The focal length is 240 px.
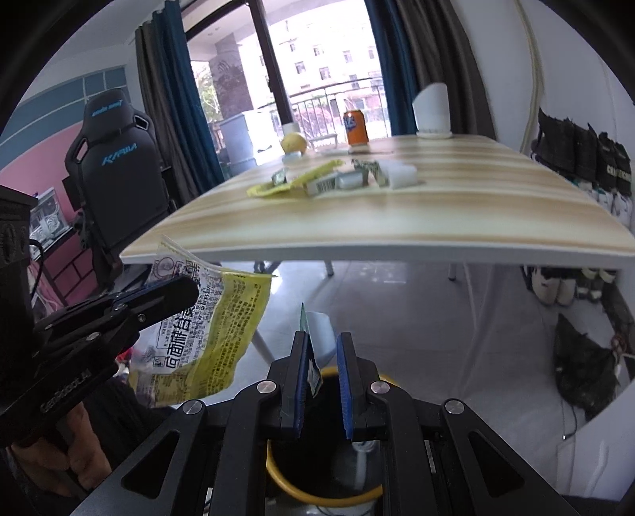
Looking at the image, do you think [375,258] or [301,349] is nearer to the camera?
[301,349]

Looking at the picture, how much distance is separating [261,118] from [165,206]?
146.4cm

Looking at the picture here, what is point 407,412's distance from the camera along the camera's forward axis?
0.215 ft

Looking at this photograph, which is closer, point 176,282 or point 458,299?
point 176,282

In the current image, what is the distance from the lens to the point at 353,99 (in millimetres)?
1526

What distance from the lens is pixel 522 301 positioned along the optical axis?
25.39 inches

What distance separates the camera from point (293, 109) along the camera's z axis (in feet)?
5.175

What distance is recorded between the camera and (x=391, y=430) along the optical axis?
5.9 centimetres

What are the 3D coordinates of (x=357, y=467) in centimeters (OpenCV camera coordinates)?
(7.1, 40.5, 39.6)

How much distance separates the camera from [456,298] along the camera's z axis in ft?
2.480

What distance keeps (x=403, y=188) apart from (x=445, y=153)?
25.1 cm

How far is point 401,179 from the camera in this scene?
24.9 centimetres

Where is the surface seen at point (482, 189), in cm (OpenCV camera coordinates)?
(17.4, -9.4, 21.4)

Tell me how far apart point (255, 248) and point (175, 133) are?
7.392 feet

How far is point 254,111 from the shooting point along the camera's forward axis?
191.5 cm

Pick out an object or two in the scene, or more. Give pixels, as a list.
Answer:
- thin green-and-white packet (312, 357)
- yellow-rimmed black bin (286, 486)
- black gaming chair (115, 159)

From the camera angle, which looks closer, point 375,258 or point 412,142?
point 375,258

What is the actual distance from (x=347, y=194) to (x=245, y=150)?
2220mm
